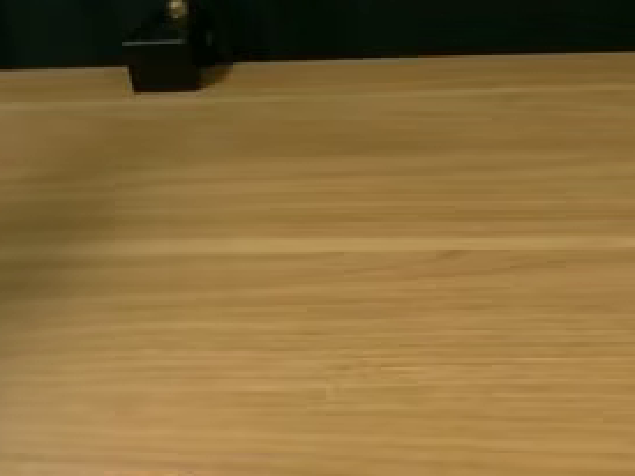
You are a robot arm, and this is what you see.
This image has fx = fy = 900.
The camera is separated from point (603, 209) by 42.7 cm.
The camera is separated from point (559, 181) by 45.4 cm.
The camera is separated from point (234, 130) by 54.5 cm.
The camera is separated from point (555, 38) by 70.4 cm.
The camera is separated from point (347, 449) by 31.3 cm.
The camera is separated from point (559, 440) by 30.3 cm.
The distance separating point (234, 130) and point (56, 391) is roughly 22.9 cm.
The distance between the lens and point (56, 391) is 36.0 cm.
